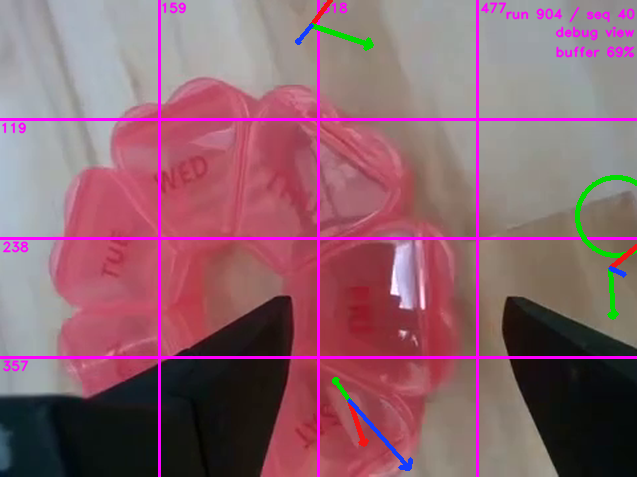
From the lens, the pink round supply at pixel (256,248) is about 4.8 inches away.
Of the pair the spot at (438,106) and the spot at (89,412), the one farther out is the spot at (438,106).
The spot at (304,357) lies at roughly 4.6 inches from the camera.
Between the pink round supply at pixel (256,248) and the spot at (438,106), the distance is 2.5 inches.
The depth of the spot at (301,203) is 4.6 inches.
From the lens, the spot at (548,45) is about 4.0 inches away.
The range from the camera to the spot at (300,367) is 4.6 inches.
